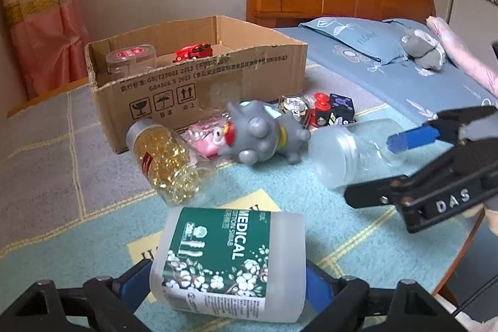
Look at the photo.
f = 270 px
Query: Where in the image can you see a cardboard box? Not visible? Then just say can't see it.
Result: <201, 81>
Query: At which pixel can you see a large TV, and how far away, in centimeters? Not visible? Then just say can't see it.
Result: can't see it
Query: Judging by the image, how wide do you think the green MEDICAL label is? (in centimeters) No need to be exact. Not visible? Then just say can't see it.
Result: roughly 8 cm
